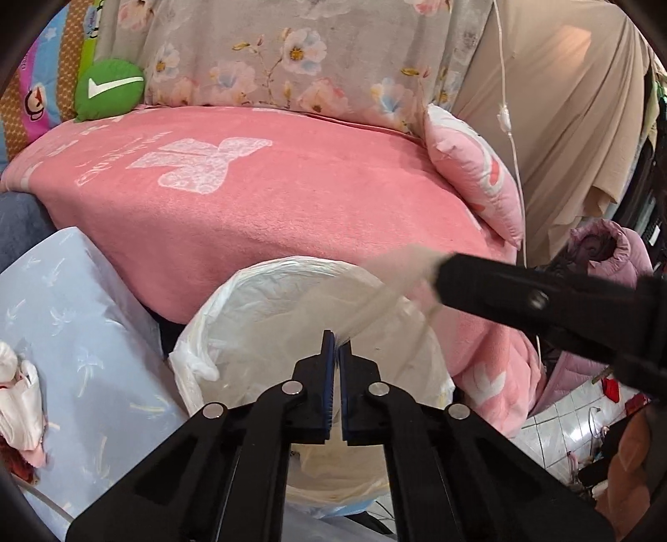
Using depth, how far is the surface at 152,298 from the surface at 503,411? Answer: approx. 27.5 inches
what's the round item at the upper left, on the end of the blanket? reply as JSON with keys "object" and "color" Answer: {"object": "round cushion with a white check-like mark", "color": "green"}
Tell me how far into the scene the surface at 507,348 sits, measured from the camera. Answer: approx. 13.2 inches
Distance, the bin located at 196,363 to the surface at 228,198? Answer: approx. 8.5 inches
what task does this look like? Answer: probably putting trash in a bin
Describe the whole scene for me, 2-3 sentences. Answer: A black two-jaw gripper is over a bin lined with a whitish plastic bag. Behind it is a surface draped in a pink blanket, with cushions and a floral fabric at the back. Light blue patterned fabric is on the left, and hanging cloth and clothes are on the right.
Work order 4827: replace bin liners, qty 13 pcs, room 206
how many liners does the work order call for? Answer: 13 pcs
Distance of the surface at 242,282 relative to the surface at 296,141? Answer: approx. 16.0 inches
